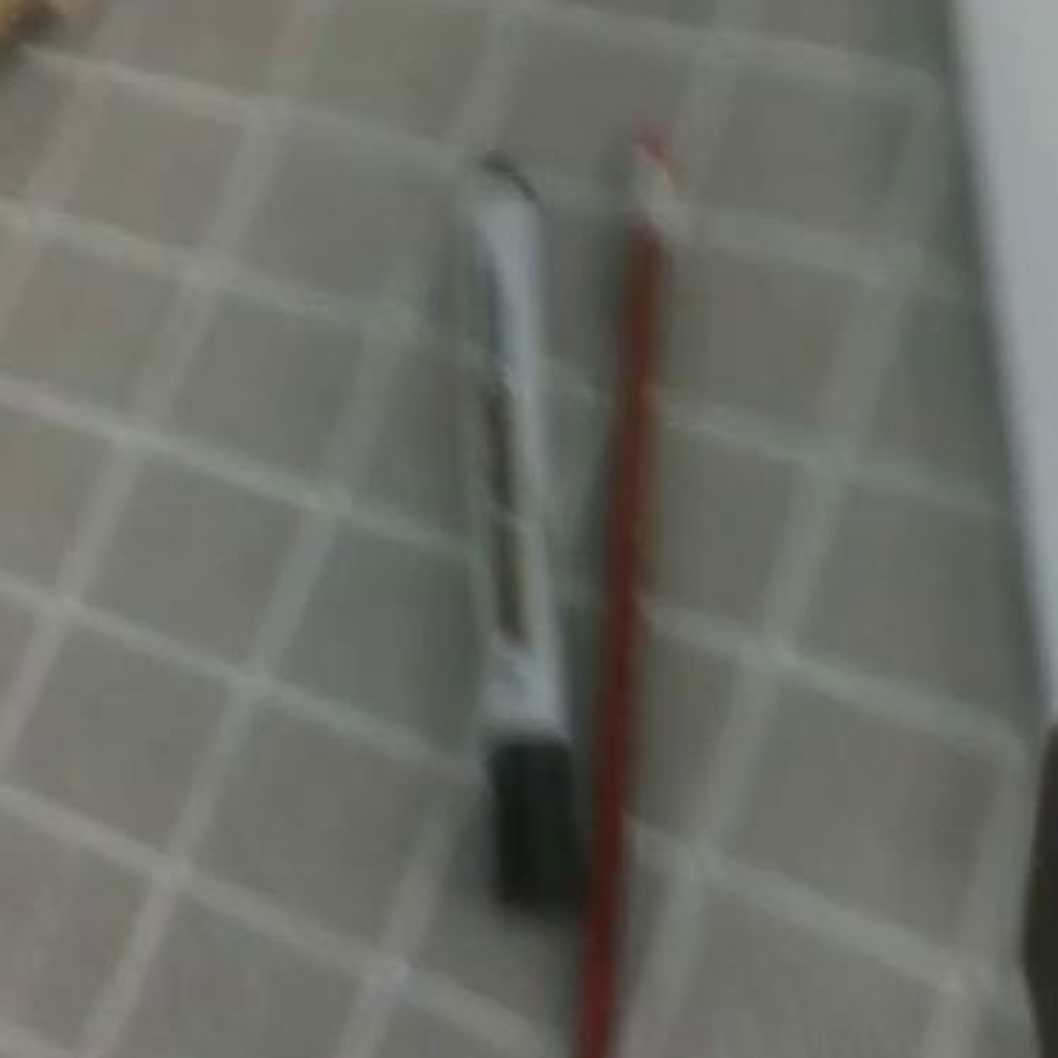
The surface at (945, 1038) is 0.0 cm above the tabletop.
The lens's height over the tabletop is 30.9 cm.
